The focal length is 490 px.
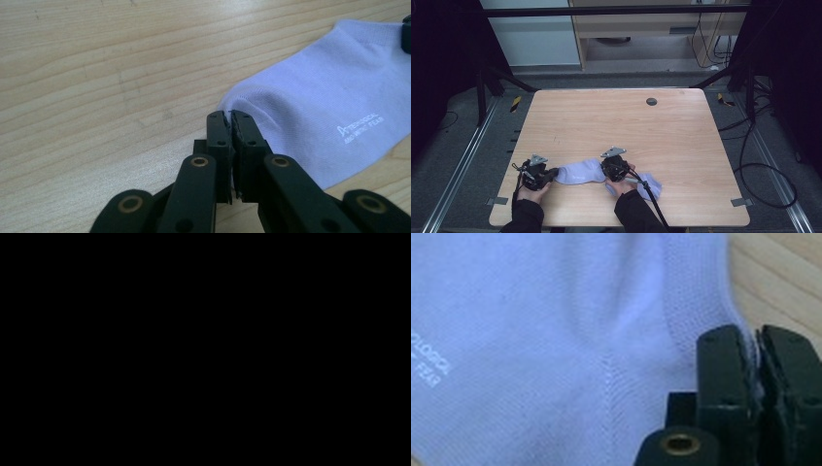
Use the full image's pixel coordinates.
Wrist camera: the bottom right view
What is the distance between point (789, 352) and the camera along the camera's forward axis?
0.273 feet

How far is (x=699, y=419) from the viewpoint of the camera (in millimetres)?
75

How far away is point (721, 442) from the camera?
74 mm

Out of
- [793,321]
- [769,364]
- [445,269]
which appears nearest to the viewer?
[769,364]

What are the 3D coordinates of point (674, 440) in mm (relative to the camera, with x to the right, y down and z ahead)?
(9, 13, 71)

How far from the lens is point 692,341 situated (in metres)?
0.098

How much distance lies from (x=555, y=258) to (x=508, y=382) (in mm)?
46

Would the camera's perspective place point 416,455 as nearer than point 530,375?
No

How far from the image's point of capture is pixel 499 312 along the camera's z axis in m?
0.135

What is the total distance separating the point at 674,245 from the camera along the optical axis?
131 mm

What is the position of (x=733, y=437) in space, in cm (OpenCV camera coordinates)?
(1.8, 1.4, 7.3)

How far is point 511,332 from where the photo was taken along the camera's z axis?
0.130m

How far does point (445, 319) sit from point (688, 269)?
2.56 inches

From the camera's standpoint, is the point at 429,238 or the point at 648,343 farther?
the point at 429,238

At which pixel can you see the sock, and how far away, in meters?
(457, 337), 0.135 meters

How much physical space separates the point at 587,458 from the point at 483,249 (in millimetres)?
79

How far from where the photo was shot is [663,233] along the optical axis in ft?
0.441
